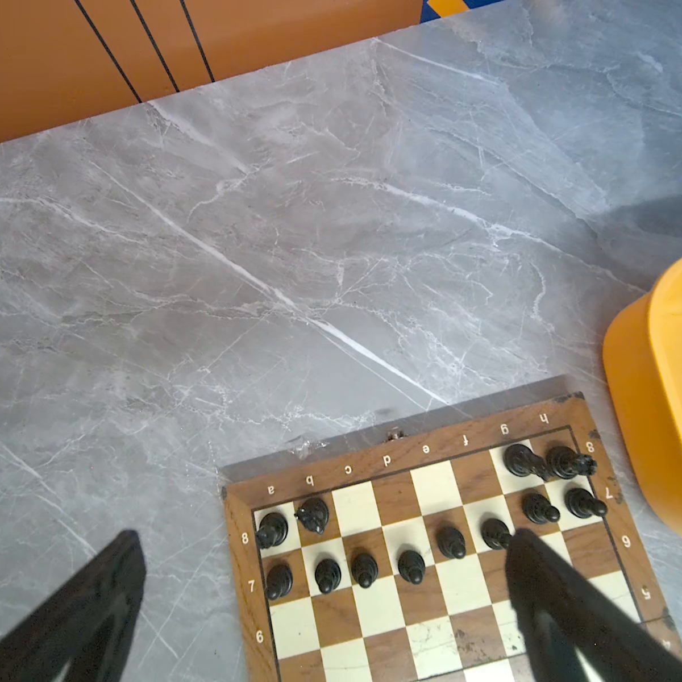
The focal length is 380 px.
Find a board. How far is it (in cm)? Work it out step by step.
Location: (398, 631)
Opposite edges: (234, 585), (634, 524)
Size in the image = sqrt((634 - 234)^2 + (585 - 524)^2) = 405 px
True size: about 24.0 cm
Depth = focal length * true size / size in the image = 380 * 24.0 / 405 = 22.5 cm
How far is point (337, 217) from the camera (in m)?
0.31
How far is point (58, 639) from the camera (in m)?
0.07
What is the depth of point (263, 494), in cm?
24.6
